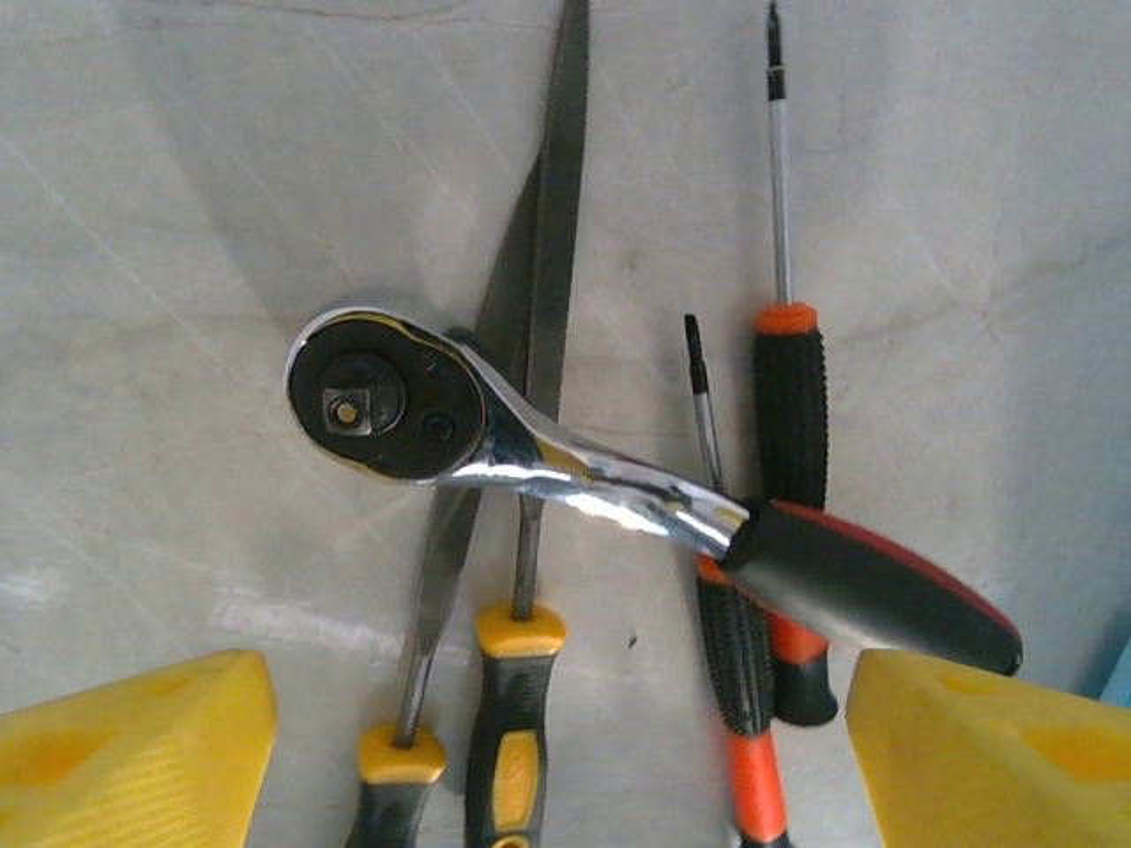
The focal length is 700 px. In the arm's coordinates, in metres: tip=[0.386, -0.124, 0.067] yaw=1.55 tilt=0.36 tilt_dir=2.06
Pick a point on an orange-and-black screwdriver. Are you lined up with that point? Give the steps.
Orange-and-black screwdriver: at (790, 401)
Where the gripper would land: (487, 548)
Offset right in the picture ≈ 0.055 m
Offset up in the picture ≈ 0.027 m
Picture right, in the arm's axes = (cos(yaw), sin(yaw)) = (cos(1.55), sin(1.55)) = (0.021, 1.000)
Picture up, in the arm's axes = (-sin(yaw), cos(yaw)) = (-1.000, 0.021)
Move = offset right × picture right + offset up × picture up = 0.055 × (0.021, 1.000) + 0.027 × (-1.000, 0.021) = (-0.026, 0.056) m
Target = tip + move = (0.386, -0.124) + (-0.026, 0.056) = (0.360, -0.068) m
Length of the move = √((-0.026)² + 0.056²) = 0.062 m
Lined up (within 0.02 m)? 0.062 ≥ 0.02, so no
